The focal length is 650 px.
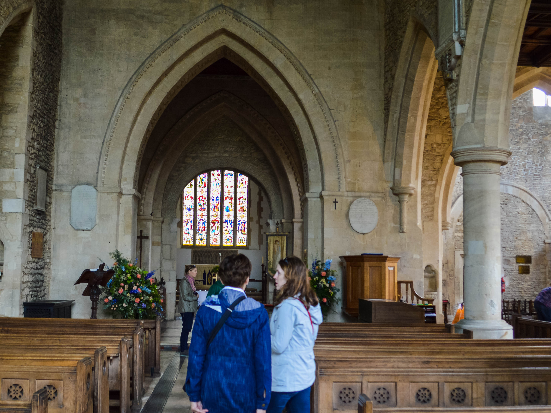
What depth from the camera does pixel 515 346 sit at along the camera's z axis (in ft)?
17.0

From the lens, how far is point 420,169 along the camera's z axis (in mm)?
11747

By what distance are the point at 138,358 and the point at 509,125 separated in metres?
5.73

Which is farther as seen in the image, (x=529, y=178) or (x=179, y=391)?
(x=529, y=178)

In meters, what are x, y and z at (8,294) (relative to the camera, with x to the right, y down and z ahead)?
(-3.82, 1.26, 9.07)

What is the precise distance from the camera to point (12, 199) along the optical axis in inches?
364

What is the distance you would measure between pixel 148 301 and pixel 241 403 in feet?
24.2

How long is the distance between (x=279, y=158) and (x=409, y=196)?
4.87 metres

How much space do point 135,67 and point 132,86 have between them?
1.13 feet

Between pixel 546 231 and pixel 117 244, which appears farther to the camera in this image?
pixel 546 231

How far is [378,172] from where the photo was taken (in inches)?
454

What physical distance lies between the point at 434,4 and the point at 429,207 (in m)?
5.90

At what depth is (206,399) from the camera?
2903 mm

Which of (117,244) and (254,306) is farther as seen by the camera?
(117,244)

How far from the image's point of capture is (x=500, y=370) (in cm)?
400

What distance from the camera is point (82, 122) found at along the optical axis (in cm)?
1119

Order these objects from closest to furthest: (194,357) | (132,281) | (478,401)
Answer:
(194,357) < (478,401) < (132,281)

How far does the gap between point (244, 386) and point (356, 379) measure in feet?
4.04

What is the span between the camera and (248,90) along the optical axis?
15.2m

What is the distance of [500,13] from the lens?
731 centimetres

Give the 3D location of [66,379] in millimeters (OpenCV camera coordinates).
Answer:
(-1204, 997, 3681)

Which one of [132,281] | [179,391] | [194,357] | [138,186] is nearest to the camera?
[194,357]

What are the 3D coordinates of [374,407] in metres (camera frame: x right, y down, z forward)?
(0.44, 0.91, 2.94)
